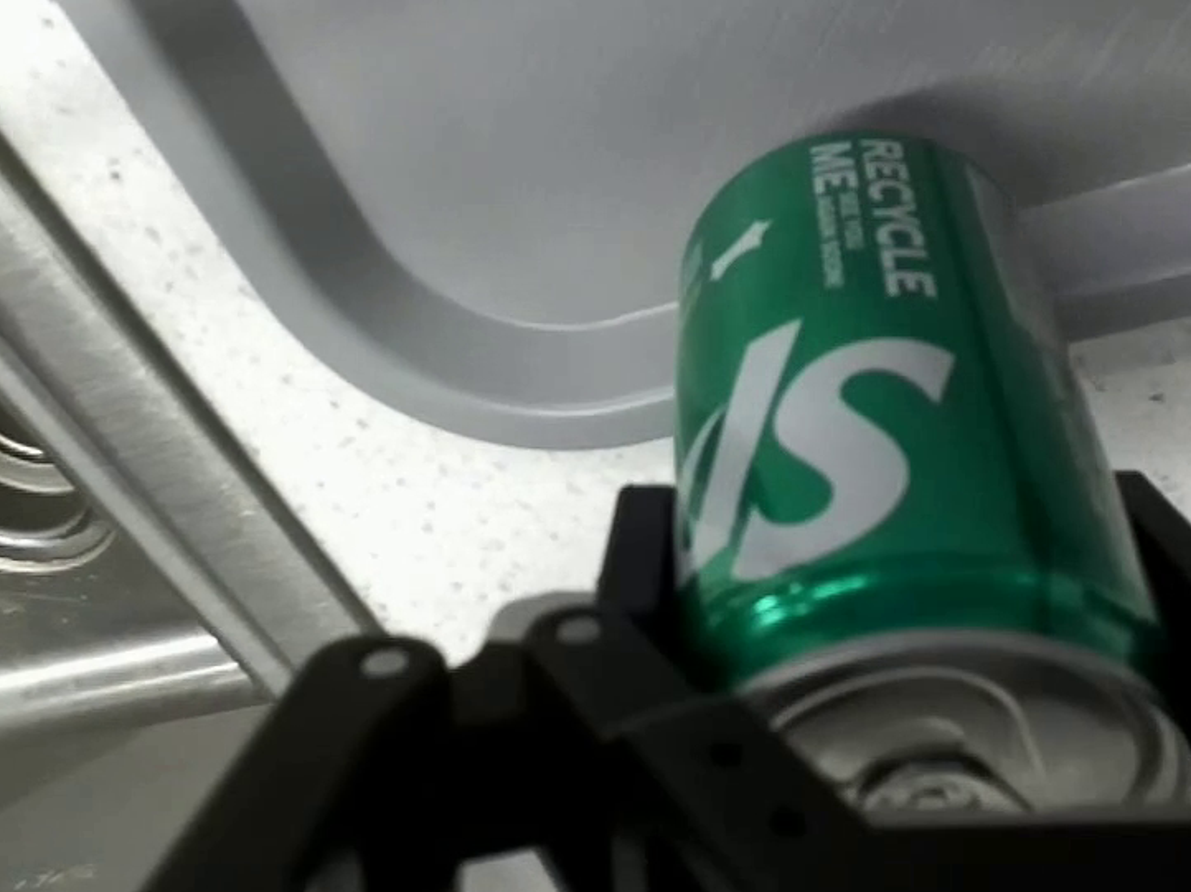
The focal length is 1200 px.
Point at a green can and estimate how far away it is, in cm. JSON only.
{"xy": [906, 538], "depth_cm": 12.7}
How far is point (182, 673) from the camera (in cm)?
50.0
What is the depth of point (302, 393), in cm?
26.2
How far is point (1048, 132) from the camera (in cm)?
20.6
